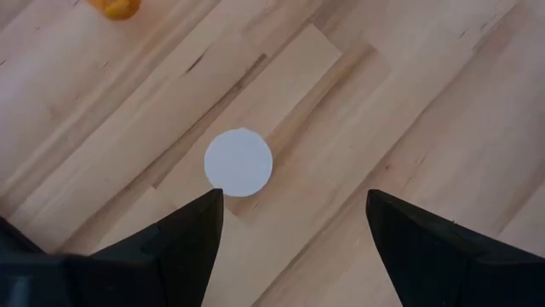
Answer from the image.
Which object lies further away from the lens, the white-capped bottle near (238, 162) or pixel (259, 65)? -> pixel (259, 65)
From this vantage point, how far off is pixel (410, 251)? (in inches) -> 3.1 inches
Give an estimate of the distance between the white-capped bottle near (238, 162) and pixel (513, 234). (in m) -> 0.285 meters
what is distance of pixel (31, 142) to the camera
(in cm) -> 23.6 centimeters
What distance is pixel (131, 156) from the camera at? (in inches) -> 9.5 inches
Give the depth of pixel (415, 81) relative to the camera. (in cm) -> 26.2 centimeters
